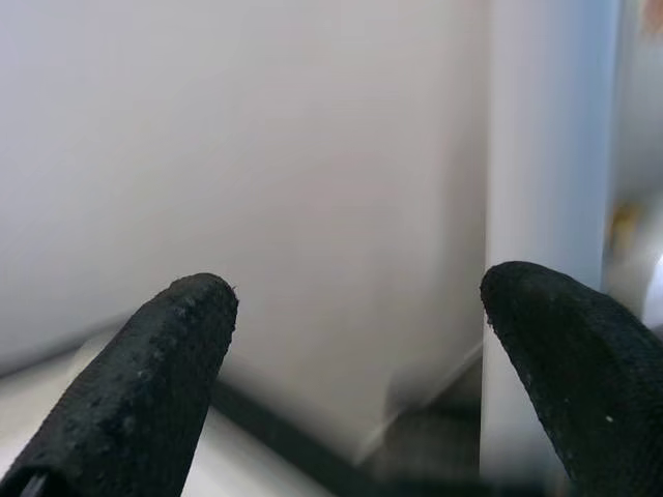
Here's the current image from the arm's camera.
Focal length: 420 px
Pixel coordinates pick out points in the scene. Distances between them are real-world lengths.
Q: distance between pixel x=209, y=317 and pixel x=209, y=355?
About 0.007 m.
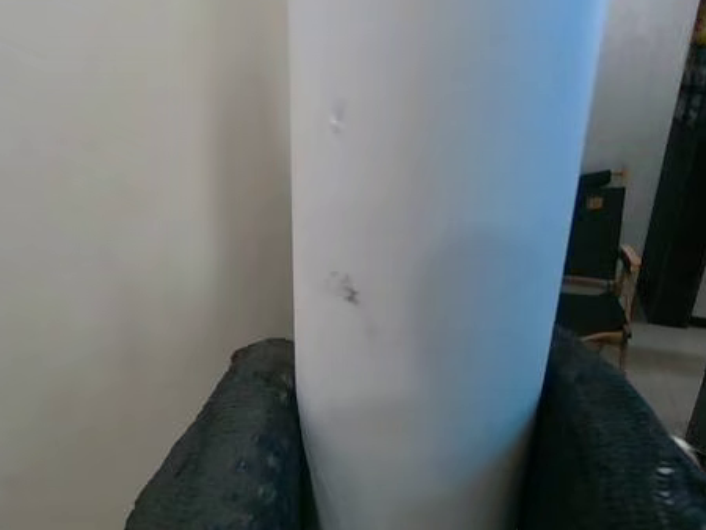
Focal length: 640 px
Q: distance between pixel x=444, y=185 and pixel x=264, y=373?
About 0.035 m.
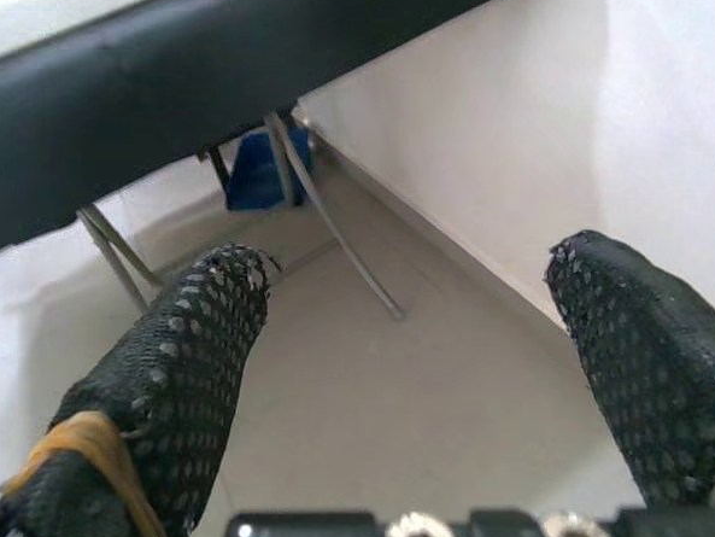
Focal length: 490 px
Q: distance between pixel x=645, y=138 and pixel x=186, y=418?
About 0.557 m.
